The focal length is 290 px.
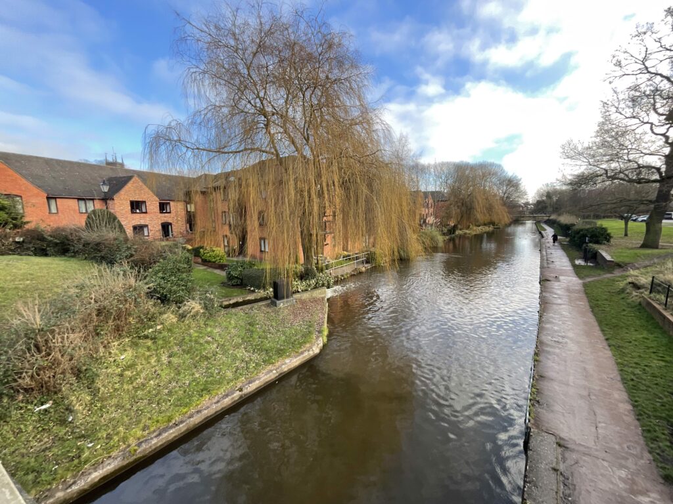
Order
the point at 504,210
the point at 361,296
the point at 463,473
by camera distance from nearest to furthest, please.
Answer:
the point at 463,473
the point at 361,296
the point at 504,210

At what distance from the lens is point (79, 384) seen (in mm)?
5266

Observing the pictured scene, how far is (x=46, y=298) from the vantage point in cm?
759

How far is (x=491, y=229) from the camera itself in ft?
163

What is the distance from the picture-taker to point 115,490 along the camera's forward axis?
414cm

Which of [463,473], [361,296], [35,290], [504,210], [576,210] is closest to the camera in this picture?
[463,473]

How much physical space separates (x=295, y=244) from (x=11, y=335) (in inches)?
249

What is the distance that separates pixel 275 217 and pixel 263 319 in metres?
3.24

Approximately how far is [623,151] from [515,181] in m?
50.0

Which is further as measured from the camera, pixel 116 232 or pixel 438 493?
pixel 116 232

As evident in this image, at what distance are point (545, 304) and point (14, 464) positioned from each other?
14.1 metres

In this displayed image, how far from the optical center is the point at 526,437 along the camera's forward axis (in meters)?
4.84

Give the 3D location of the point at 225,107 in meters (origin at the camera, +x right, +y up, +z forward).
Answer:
(-3.40, 4.45, 8.80)

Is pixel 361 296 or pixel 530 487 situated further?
pixel 361 296

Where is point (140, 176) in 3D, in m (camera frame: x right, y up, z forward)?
(-18.07, 6.93, 26.38)

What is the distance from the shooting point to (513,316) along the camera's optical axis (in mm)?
10312

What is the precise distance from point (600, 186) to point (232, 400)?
2683 centimetres

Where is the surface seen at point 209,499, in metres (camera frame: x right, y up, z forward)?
(-1.81, -3.51, 4.07)

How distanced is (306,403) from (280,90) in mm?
8720

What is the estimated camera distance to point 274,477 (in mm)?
4375

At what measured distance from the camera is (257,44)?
8.46m

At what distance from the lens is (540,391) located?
559 cm

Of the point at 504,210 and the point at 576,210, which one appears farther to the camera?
the point at 504,210
